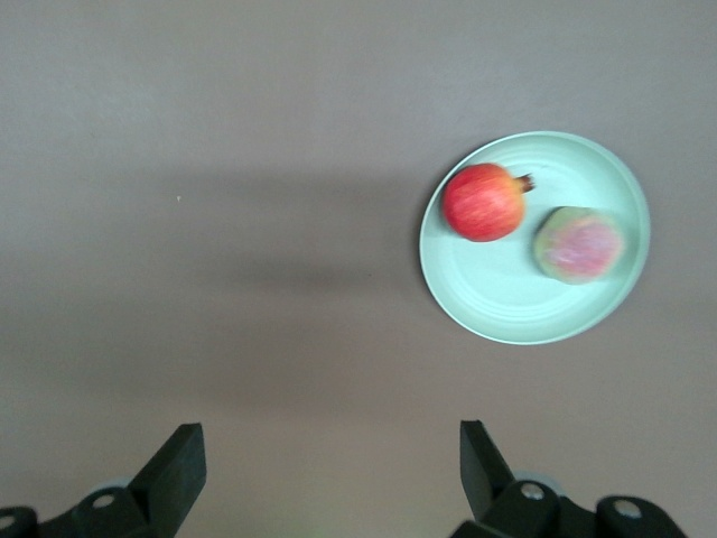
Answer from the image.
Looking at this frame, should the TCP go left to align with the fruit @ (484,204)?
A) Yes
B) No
B
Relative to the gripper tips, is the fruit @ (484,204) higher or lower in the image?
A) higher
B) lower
A
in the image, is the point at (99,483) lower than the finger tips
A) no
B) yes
B
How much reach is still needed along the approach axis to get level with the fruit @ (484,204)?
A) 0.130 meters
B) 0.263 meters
B
